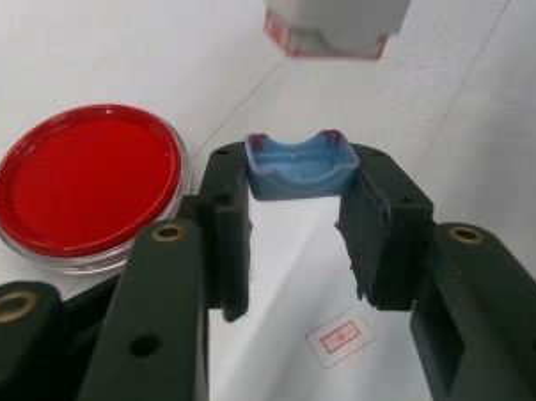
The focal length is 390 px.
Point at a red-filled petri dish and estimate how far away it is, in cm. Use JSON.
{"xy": [93, 178], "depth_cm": 15.6}
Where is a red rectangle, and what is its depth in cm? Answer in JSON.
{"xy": [343, 332], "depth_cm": 13.7}
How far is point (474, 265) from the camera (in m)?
0.068
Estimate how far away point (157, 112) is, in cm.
19.4
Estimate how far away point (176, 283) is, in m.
0.063
